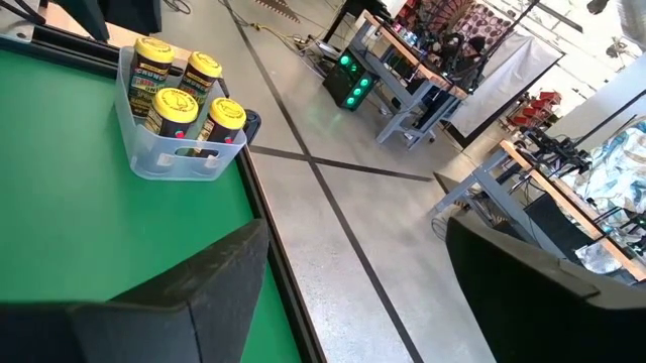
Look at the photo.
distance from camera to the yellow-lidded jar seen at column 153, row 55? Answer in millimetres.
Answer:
About 440 mm
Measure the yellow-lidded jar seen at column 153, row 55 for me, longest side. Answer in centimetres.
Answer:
About 11.0 cm
